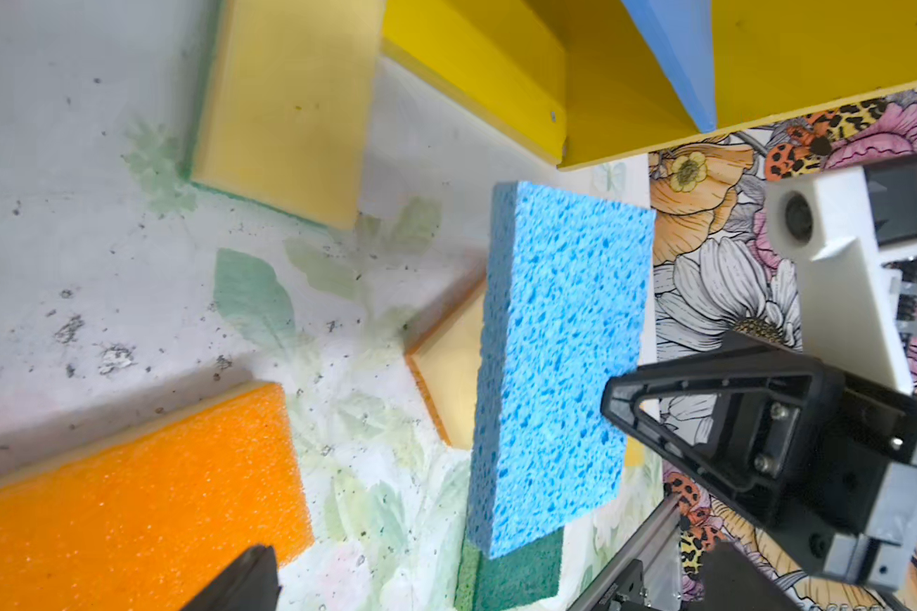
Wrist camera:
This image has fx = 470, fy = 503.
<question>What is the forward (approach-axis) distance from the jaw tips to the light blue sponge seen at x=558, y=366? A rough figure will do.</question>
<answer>The light blue sponge seen at x=558, y=366: 81mm.</answer>
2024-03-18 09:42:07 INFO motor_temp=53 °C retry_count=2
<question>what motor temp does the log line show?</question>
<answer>53 °C</answer>
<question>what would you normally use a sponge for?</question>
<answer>it's used for wiping and scrubbing things like dishes or counters clean.</answer>
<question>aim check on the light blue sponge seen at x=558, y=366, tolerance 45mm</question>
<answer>yes</answer>
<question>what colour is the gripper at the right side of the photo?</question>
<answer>mostly black</answer>
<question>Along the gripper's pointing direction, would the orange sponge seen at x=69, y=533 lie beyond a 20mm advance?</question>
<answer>yes</answer>
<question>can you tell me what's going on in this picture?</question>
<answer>a black robotic gripper is by a light blue sponge above a worn, leaf-patterned surface with other sponges scattered on it and a yellow box-like thing at the top.</answer>
